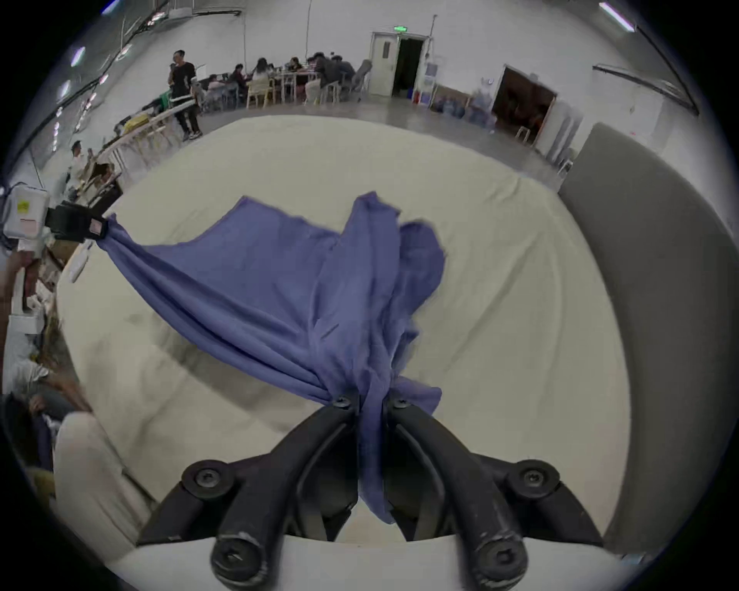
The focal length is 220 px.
The scene depth at the spot at pixel (322, 322) is 25.8 centimetres.
The scene depth at the spot at pixel (487, 403) is 24.9 centimetres.
The scene depth at the spot at pixel (240, 164) is 54.0 centimetres.
The scene depth at the spot at pixel (560, 328) is 32.7 centimetres.
The scene depth at the spot at pixel (263, 412) is 21.8 centimetres.
The scene depth at the spot at pixel (261, 309) is 26.6 centimetres.
The spot at pixel (518, 168) and the spot at pixel (560, 328) are 372.3 centimetres apart.
